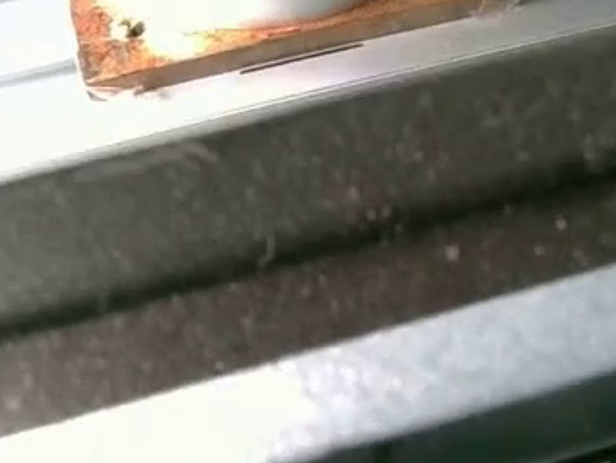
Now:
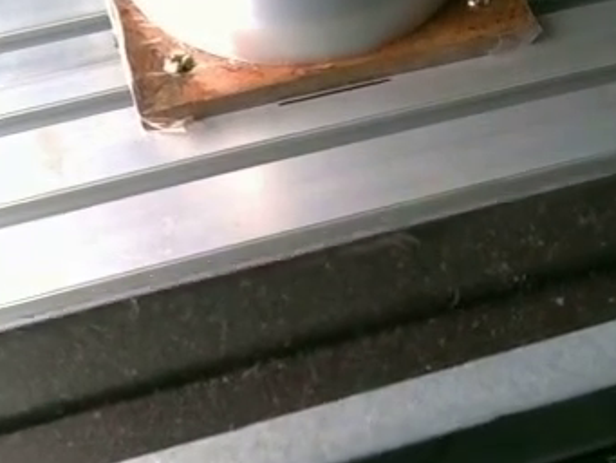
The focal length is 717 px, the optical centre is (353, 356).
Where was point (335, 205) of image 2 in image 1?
hidden
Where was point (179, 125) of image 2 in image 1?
[128, 95]
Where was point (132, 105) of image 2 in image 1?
[76, 74]
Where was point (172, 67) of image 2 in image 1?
[120, 32]
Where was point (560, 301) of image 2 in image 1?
[453, 253]
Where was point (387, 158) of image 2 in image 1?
hidden
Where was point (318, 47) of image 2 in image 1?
[282, 8]
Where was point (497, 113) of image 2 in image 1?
hidden
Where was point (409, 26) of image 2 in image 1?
out of view
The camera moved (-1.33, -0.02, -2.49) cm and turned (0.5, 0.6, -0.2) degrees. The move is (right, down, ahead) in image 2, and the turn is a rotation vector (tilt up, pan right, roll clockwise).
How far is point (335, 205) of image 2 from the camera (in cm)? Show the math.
In image 1: hidden, so can't triangulate
Depth ≈ 26.2 cm
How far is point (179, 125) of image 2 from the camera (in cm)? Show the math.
In image 1: (128, 95)
Lens distortion: small
Corrected for the turn = (128, 95) rotated by (-0.5, -0.6, 0.2) degrees = (121, 100)
Disparity in x = 121 − 179 = -58 px
Pixels from centre = 121 − 353 = -232 px
Depth = (focal length × move right − pixels from centre × move ahead) / disparity = (717 × (-1.33) − (-232) × (-2.49)) / (-58) = (-953.61 − 577.68) / (-58) = -1531.29 / (-58) = 26.4 cm
